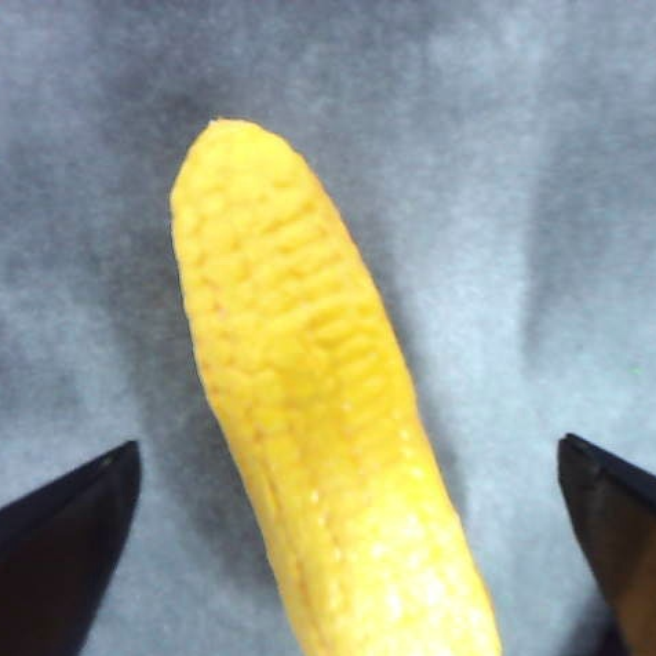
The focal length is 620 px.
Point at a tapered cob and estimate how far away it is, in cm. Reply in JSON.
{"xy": [314, 415], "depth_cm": 12.0}
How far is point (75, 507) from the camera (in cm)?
9.4
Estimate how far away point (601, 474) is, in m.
0.103
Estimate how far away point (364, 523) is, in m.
0.102
